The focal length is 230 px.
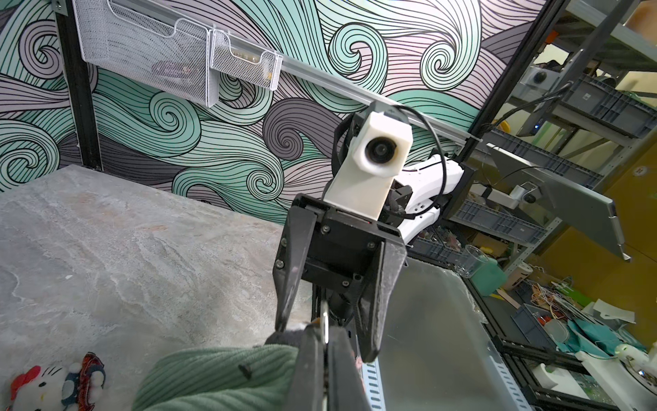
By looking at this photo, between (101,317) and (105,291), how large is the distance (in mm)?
49

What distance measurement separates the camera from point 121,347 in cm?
35.9

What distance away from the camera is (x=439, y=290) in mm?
747

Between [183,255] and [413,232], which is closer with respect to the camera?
[413,232]

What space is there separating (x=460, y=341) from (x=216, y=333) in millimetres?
596

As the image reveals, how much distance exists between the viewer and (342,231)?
18.6 cm

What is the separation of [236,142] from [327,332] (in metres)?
0.677

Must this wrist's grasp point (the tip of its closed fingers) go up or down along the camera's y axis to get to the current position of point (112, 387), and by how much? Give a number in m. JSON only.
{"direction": "down", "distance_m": 0.184}

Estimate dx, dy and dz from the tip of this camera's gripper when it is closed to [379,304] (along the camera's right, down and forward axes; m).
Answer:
(0.035, 0.006, 0.051)

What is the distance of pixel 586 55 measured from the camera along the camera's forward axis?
0.460 m

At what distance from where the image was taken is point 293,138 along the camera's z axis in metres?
0.668

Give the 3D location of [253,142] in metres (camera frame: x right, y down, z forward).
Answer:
(-0.207, -0.183, 0.674)

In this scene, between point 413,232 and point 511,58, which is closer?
point 413,232

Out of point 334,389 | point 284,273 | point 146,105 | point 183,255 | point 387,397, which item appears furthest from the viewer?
point 146,105

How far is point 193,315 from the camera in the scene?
0.432m

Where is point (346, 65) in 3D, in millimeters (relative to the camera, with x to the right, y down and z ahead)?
(56, -338, 577)

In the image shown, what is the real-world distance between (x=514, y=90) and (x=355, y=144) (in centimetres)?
65.4

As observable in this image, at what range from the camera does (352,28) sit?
54.2 cm

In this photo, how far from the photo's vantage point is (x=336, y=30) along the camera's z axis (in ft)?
1.786

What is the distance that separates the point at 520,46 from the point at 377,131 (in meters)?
0.671

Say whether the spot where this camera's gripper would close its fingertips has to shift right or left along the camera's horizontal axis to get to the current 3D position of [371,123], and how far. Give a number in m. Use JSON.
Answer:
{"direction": "right", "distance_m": 0.030}

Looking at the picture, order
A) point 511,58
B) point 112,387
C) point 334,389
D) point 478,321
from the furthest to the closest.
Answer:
point 478,321 > point 511,58 > point 112,387 > point 334,389

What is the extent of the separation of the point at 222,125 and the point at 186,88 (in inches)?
5.18

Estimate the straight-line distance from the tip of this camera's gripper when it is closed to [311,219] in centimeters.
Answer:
9.5

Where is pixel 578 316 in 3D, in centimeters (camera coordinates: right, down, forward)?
(228.1, 89.8, 205.7)

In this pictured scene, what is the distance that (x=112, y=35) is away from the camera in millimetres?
479

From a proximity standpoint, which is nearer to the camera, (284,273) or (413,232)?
(284,273)
